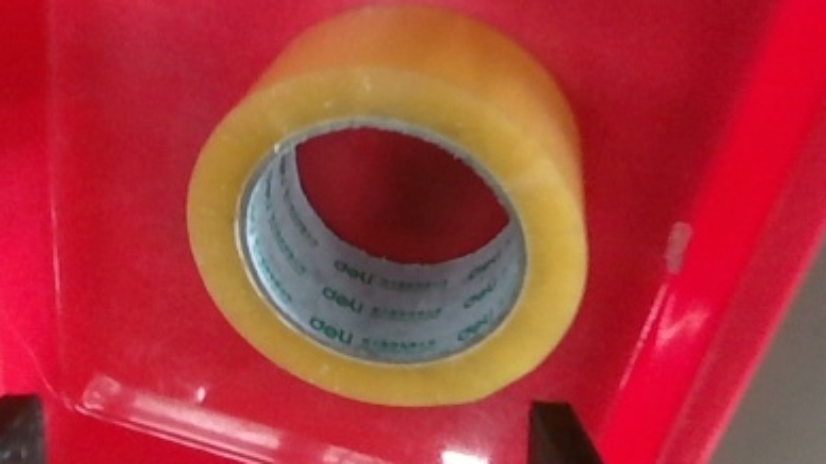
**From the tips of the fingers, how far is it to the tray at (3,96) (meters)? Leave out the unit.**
0.166

